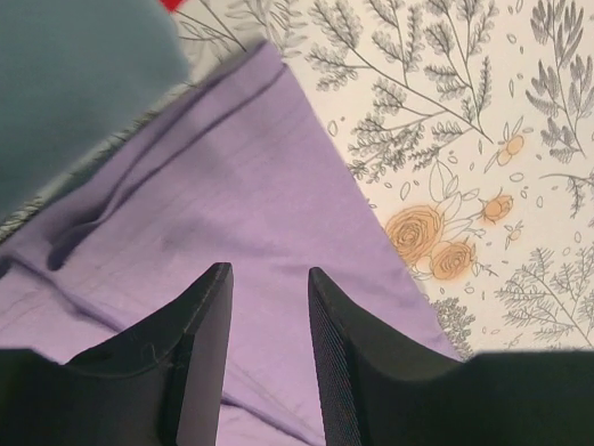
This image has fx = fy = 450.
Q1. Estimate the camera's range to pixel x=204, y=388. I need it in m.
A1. 0.089 meters.

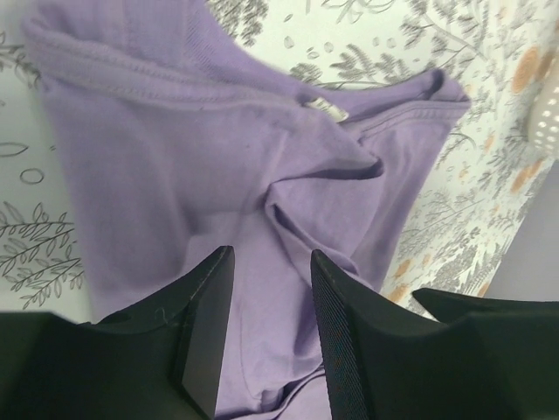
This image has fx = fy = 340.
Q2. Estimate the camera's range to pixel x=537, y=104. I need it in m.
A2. 0.336 meters.

